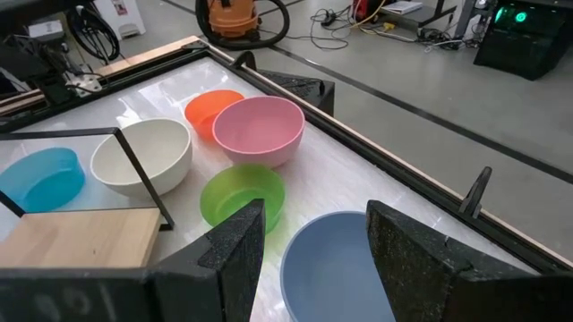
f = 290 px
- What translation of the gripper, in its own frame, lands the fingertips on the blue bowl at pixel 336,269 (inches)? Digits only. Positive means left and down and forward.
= (-1.7, +7.2, +7.2)
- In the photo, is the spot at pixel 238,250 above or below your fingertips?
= below
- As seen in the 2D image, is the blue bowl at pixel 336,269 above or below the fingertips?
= below
